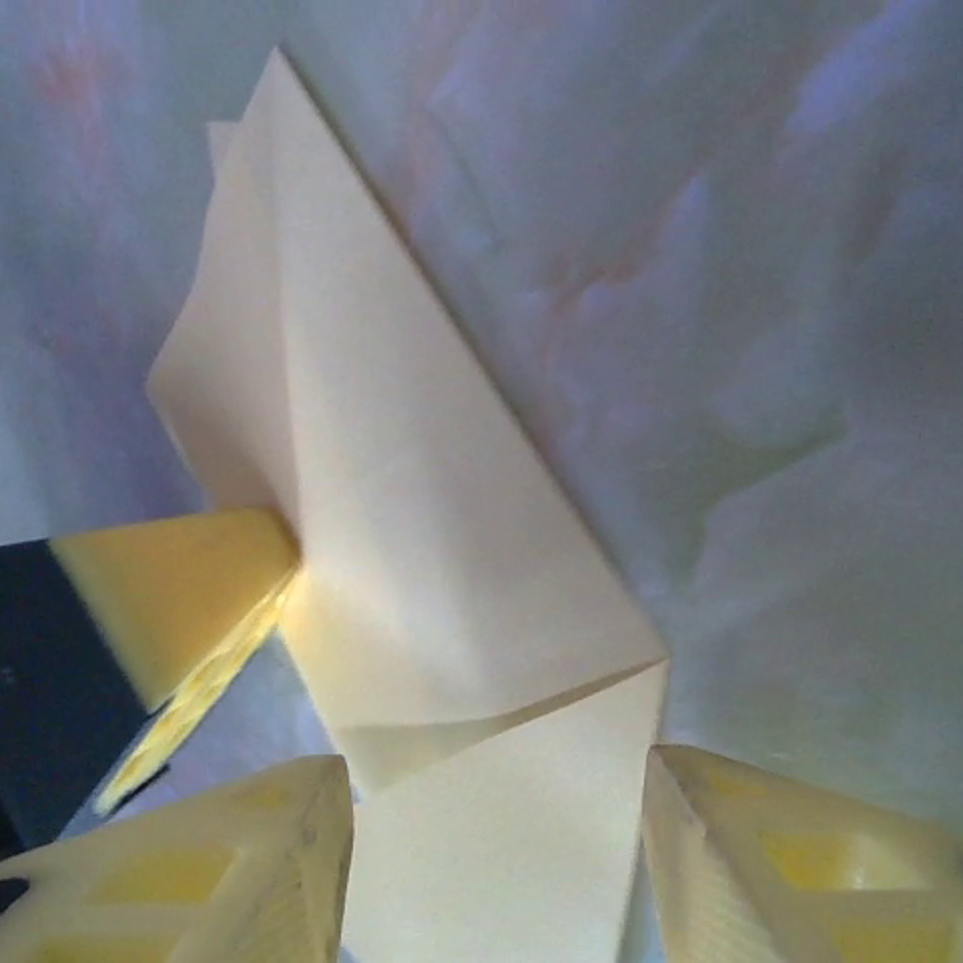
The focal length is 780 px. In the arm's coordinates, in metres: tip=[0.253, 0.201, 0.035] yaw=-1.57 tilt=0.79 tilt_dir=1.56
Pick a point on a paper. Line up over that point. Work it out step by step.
Paper: pixel (480, 661)
Going straight down, the gripper lands at: (617, 694)
Offset right in the image ≈ -0.027 m
Offset up in the image ≈ -0.008 m (measured in the arm's xy plane; from this camera angle, the point appears above the landing spot)
Image right, in the arm's axes = (cos(yaw), sin(yaw)) = (cos(-1.57), sin(-1.57)) = (0.001, -1.000)
Image up, in the arm's axes = (-sin(yaw), cos(yaw)) = (1.000, 0.001)
Move = offset right × image right + offset up × image up = -0.027 × (0.001, -1.000) + (-0.008) × (1.000, 0.001) = (-0.008, 0.027) m
Goal = tip + move = (0.253, 0.201) + (-0.008, 0.027) = (0.245, 0.228) m
Distance to move = √((-0.008)² + 0.027²) = 0.028 m
Lined up already (within 0.02 m)? 0.028 ≥ 0.02, so no
